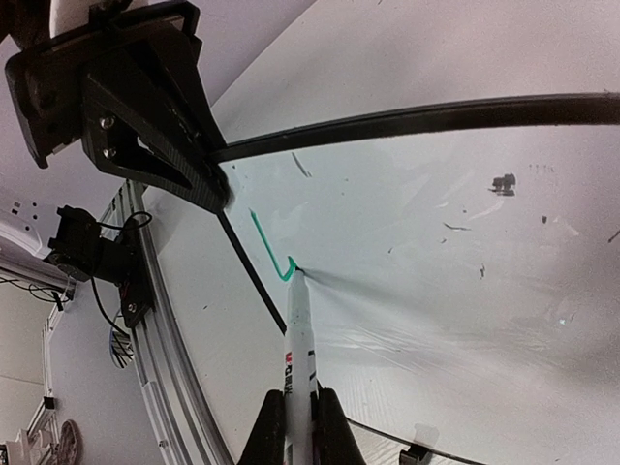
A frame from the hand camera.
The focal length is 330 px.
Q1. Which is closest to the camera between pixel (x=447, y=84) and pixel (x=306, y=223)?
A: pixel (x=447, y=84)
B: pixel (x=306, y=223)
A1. B

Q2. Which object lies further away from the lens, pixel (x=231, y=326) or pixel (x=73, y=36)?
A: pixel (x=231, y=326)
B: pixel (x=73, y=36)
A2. A

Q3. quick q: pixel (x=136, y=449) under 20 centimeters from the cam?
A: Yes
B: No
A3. B

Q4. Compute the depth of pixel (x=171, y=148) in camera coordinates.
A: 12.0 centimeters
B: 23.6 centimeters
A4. A

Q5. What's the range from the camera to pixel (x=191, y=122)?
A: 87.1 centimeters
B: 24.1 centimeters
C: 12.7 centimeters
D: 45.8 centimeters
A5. C

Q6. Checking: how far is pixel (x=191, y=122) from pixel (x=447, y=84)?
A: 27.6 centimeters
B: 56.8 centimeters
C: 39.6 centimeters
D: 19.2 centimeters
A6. A

